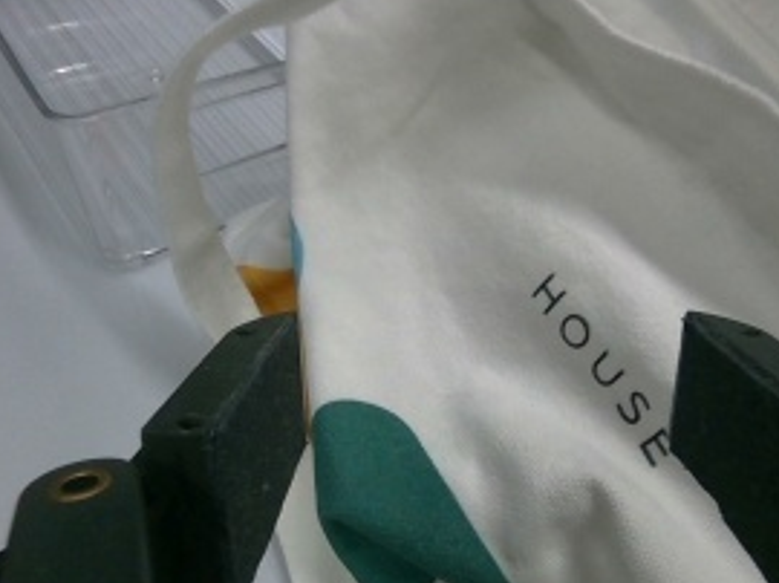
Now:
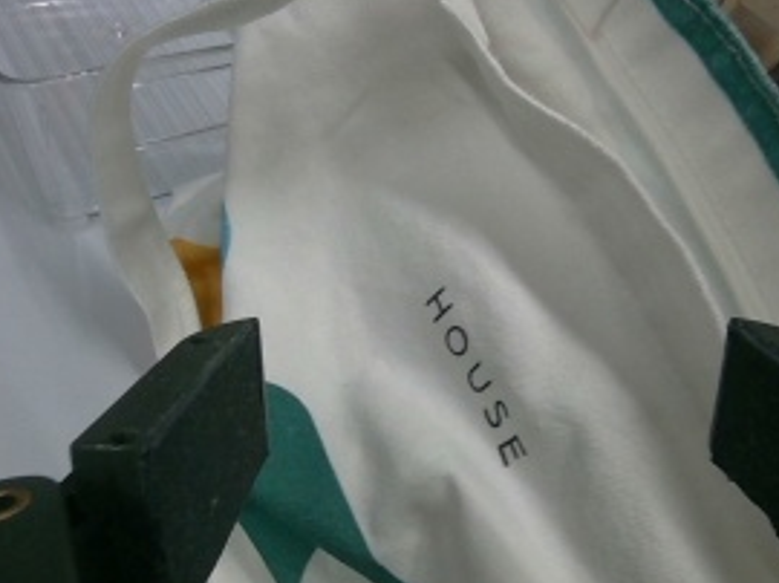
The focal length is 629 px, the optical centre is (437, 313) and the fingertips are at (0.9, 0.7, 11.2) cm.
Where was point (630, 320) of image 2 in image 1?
out of view
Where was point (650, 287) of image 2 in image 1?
out of view
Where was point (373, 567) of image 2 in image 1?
out of view
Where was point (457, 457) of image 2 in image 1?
[597, 461]
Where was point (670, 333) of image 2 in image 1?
out of view
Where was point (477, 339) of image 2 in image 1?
[601, 325]
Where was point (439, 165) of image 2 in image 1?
[529, 145]
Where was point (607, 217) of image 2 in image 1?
[741, 167]
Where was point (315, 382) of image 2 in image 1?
[415, 397]
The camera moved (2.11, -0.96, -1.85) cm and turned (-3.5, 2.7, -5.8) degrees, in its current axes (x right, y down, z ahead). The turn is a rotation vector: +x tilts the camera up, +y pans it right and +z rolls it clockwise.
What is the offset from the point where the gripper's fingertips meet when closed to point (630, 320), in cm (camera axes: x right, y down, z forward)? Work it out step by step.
Match in image 1: out of view, so can't triangulate
Estimated depth ≈ 15.4 cm
Right of the camera = (x - centre x) · depth / focal length = (630 - 437) · 15.4 / 629 = 4.7 cm
Down from the camera = (y - centre y) · depth / focal length = (320 - 313) · 15.4 / 629 = 0.2 cm
Offset = (right, down, depth) - fingertips = (4.7, 0.2, 15.4) - (0.9, 0.7, 11.2) = (3.8, -0.5, 4.2) cm
If I closed now, would that point be between the fingertips? no
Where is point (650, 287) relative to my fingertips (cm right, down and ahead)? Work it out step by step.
Match in image 1: out of view, so can't triangulate
Estimated depth ≈ 14.9 cm
Right of the camera = (x - centre x) · depth / focal length = (650 - 437) · 14.9 / 629 = 5.0 cm
Down from the camera = (y - centre y) · depth / focal length = (287 - 313) · 14.9 / 629 = -0.6 cm
Offset = (right, down, depth) - fingertips = (5.0, -0.6, 14.9) - (0.9, 0.7, 11.2) = (4.1, -1.3, 3.7) cm
If I closed now, would that point be between the fingertips? no
